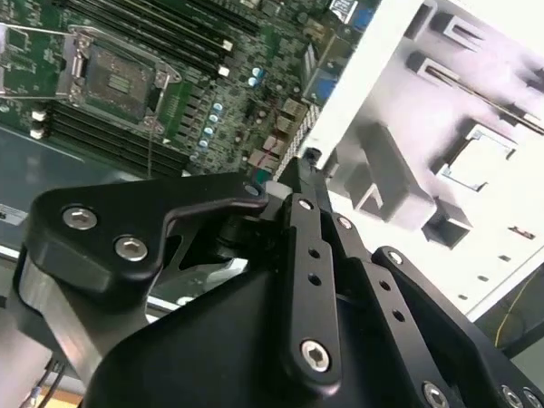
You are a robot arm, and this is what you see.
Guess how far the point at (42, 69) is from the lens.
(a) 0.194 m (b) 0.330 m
(b) 0.330 m
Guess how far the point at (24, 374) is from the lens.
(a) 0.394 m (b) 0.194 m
(a) 0.394 m
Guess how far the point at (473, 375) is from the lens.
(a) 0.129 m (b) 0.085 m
(b) 0.085 m
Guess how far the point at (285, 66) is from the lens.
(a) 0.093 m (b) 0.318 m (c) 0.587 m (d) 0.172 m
(b) 0.318 m
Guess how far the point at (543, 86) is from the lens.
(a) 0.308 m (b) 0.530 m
(a) 0.308 m
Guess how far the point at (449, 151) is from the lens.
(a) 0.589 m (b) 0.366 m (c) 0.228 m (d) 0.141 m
(b) 0.366 m
